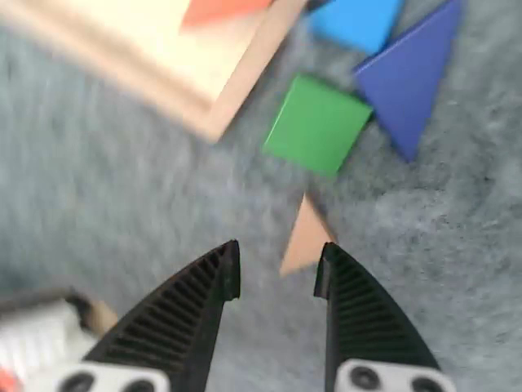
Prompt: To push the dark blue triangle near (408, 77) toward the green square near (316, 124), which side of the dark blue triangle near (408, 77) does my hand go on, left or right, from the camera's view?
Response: right

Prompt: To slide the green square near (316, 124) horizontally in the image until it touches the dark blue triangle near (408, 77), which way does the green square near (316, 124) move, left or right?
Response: right

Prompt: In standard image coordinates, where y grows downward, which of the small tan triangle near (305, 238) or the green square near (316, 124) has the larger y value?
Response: the small tan triangle

